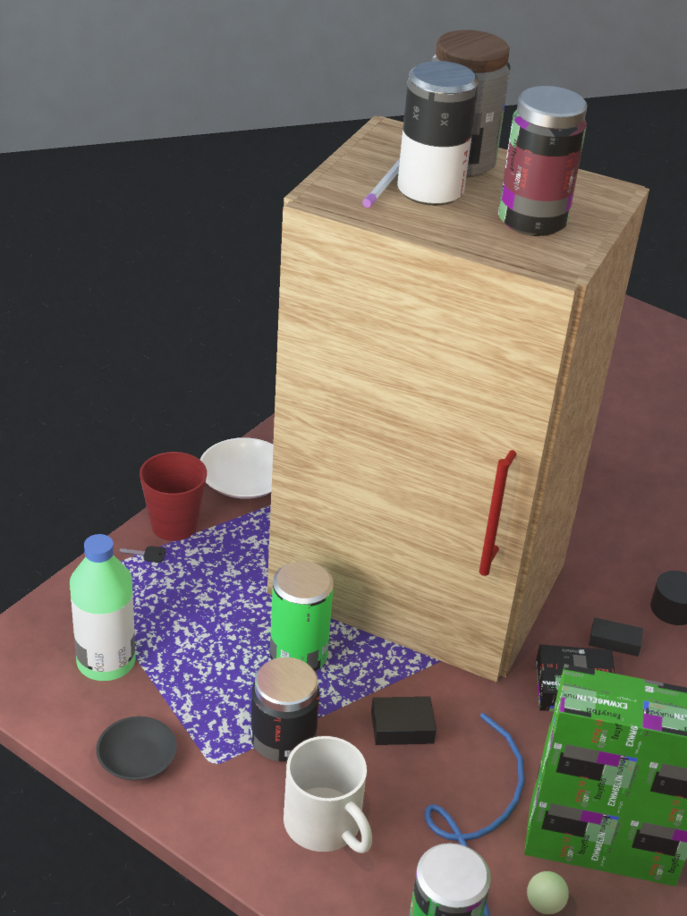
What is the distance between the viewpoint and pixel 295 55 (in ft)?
13.22

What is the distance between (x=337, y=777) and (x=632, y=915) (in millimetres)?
320

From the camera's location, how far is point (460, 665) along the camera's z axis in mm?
1572

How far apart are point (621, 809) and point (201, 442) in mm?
1784

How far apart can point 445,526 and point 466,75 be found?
464 millimetres

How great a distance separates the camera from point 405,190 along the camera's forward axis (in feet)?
4.39

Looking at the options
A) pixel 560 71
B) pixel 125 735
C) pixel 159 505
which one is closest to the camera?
pixel 125 735

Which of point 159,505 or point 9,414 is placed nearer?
point 159,505

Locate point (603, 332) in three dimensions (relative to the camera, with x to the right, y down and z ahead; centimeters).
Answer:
(26.7, -12.9, 141.8)

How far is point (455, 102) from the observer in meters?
1.27

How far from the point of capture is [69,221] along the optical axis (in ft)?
11.97

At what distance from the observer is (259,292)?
343.9cm

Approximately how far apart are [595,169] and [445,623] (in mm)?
2808

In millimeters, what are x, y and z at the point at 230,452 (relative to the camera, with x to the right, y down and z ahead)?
(-150, -8, 1835)

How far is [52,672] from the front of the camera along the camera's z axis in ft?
5.04

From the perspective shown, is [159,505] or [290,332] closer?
[290,332]

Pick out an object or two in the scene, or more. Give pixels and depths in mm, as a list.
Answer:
- bottle [103, 612]: 1463 mm

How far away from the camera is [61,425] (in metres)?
2.98
